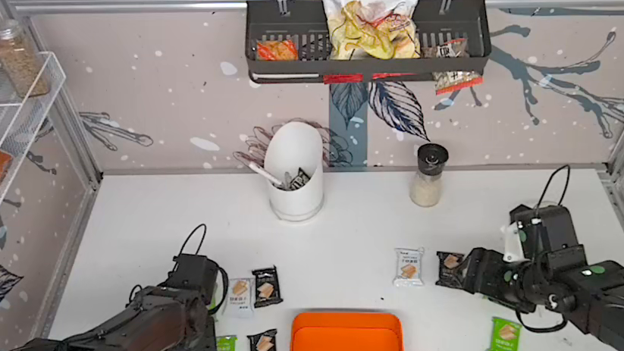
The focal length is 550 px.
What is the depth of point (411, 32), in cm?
88.7
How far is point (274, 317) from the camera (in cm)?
99.2
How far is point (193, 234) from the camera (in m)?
0.827
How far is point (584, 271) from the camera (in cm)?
63.1
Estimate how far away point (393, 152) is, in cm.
124.8
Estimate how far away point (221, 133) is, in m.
1.209
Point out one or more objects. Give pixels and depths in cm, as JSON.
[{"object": "white drycake cookie packet", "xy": [410, 260], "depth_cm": 105.5}, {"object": "glass spice jar black lid", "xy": [427, 187], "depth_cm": 113.4}, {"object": "grain filled glass jar", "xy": [29, 79], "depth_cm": 86.3}, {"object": "white utensil holder", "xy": [294, 151], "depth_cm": 108.6}, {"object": "black hanging wire basket", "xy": [286, 40], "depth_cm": 92.3}]
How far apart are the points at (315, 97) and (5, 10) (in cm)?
57.3
